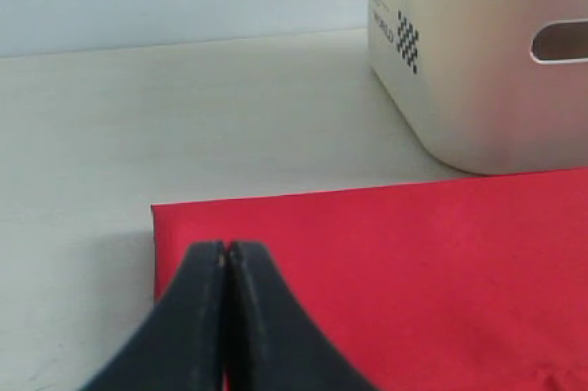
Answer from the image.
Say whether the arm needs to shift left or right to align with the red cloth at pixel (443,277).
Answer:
right
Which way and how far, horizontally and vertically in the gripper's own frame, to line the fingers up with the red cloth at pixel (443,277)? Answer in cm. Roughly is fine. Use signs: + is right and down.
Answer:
[12, 14]
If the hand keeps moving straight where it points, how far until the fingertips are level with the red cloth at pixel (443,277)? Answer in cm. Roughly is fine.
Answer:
21
